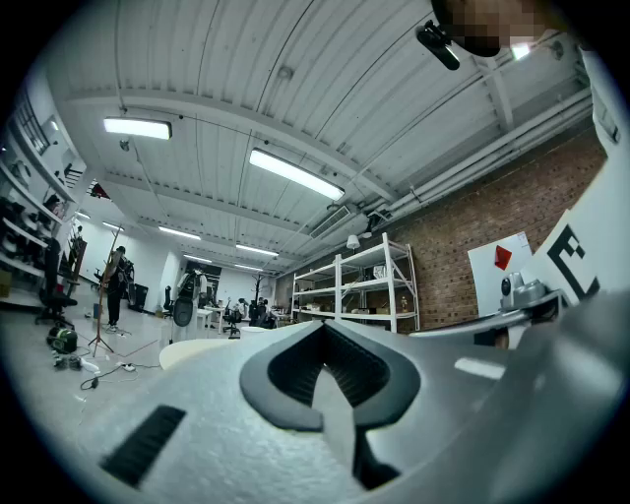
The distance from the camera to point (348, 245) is two hundred forty-two centimetres.
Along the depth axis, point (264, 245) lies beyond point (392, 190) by two hundred fifty-two centimetres.
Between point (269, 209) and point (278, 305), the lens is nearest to point (269, 209).
